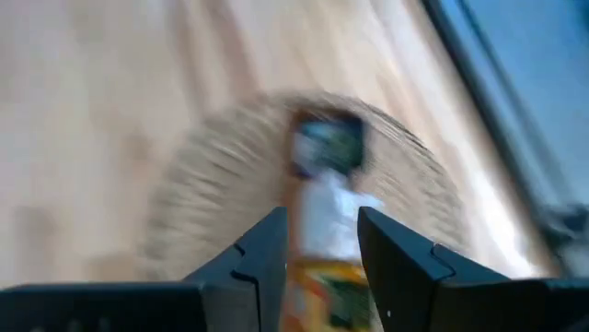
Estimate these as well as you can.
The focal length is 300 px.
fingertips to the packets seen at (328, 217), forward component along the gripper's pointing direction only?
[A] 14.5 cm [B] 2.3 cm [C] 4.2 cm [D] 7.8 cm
[A] 14.5 cm
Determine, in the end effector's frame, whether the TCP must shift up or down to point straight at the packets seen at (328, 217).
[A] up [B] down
[B] down
